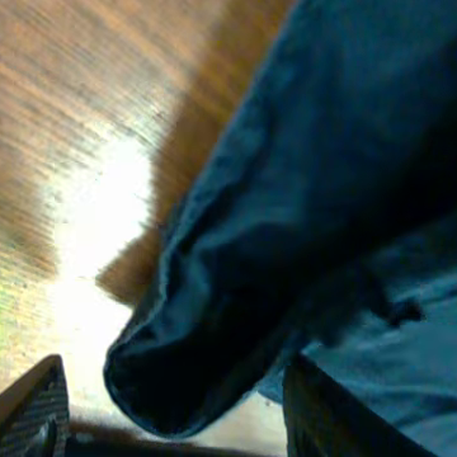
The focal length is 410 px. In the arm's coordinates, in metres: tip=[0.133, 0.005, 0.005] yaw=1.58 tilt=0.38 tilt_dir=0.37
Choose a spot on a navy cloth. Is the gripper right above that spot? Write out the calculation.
Navy cloth: pixel (372, 236)
Where the gripper would land: (169, 326)
Error right in the image ~ 0.049 m
Error up in the image ~ 0.023 m
Image right, in the arm's axes = (cos(yaw), sin(yaw)) = (cos(1.58), sin(1.58)) = (-0.009, 1.000)
Image up, in the arm's axes = (-sin(yaw), cos(yaw)) = (-1.000, -0.009)
Move = error right * image right + error up * image up = 0.049 * (-0.009, 1.000) + 0.023 * (-1.000, -0.009) = (-0.023, 0.049) m
Target = tip + move = (0.133, 0.005) + (-0.023, 0.049) = (0.110, 0.054) m
Length of the move = sqrt((-0.023)**2 + 0.049**2) = 0.054 m
Lined up (within 0.02 m)? 0.054 >= 0.02, so no
